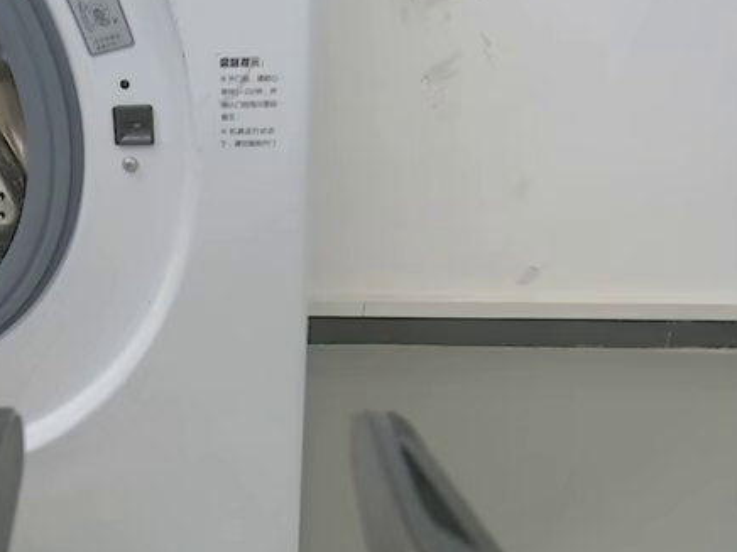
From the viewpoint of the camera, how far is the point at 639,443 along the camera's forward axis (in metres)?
1.03

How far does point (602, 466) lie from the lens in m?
0.99

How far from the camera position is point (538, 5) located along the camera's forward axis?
1.02m

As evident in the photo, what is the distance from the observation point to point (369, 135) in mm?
1066

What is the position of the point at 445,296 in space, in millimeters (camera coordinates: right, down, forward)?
(95, 28, 1170)

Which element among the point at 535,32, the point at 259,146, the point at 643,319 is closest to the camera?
the point at 259,146

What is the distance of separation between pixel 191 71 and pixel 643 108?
762 mm

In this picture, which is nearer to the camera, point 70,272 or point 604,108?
point 70,272

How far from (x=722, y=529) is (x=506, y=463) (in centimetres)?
21.7

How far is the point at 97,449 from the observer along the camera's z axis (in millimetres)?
532

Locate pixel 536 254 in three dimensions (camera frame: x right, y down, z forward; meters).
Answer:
(0.204, -0.025, 1.152)

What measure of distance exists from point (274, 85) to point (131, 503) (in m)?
0.30

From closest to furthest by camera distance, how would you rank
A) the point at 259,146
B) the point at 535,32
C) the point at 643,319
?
the point at 259,146
the point at 535,32
the point at 643,319

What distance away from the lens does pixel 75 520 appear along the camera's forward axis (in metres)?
0.56

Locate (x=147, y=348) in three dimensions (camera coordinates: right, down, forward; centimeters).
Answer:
(-13.5, 4.3, 49.9)

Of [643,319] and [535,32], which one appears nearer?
[535,32]

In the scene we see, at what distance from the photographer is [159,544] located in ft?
1.89

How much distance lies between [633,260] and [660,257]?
3.2 centimetres

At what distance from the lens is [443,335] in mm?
1190

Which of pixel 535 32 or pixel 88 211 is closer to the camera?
pixel 88 211

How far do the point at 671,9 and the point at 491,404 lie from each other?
476 millimetres

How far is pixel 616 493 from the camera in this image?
94.9cm

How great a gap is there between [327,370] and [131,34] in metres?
0.74
